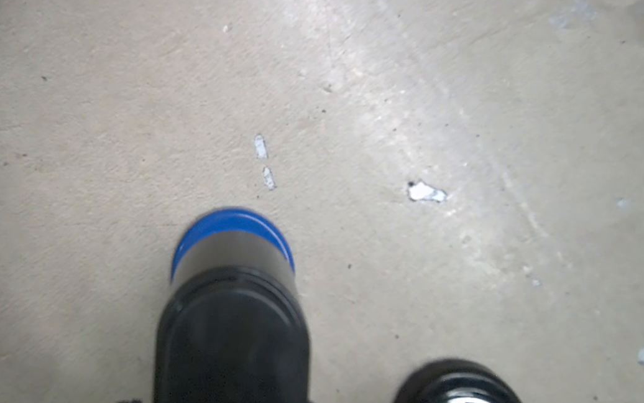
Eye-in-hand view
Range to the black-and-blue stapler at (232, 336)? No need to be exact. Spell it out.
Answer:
Seventy millimetres
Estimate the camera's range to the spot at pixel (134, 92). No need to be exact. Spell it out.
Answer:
One hundred twenty-one millimetres
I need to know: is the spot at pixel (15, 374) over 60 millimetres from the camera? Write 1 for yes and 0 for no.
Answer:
1
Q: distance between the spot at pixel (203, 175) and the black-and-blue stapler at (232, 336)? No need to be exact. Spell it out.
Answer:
Sixty-six millimetres
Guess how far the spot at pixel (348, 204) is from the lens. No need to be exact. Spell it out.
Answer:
One hundred thirty-six millimetres
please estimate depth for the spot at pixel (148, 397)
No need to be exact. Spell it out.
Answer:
One hundred twenty-one millimetres
